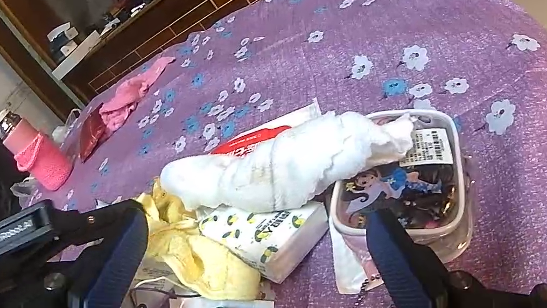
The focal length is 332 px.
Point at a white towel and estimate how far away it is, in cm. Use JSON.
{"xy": [286, 163], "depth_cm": 17.4}
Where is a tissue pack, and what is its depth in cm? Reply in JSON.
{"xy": [270, 239], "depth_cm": 17.9}
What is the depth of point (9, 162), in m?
1.234
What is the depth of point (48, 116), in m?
1.735
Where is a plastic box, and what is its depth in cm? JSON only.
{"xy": [416, 190], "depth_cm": 14.1}
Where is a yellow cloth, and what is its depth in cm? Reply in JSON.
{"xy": [200, 260], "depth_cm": 18.3}
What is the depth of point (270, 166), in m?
0.180
